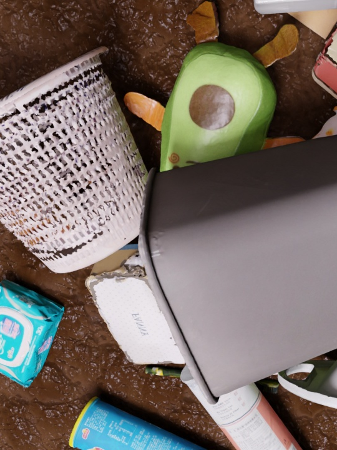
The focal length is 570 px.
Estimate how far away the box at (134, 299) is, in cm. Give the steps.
Edge pixels: (116, 251), (165, 364)
Real size across the line of sight: about 15.0 cm
Size in pixels = sqrt((165 - 116)^2 + (364 - 251)^2) = 123 px
Depth = focal length * real size / size in pixels = 570 * 15.0 / 123 = 69.5 cm
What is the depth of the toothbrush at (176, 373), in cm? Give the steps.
Edge pixels: (145, 367), (277, 386)
Real size across the line of sight: about 18.1 cm
Size in pixels = sqrt((277 - 145)^2 + (386 - 367)^2) = 133 px
Depth = focal length * real size / size in pixels = 570 * 18.1 / 133 = 77.6 cm
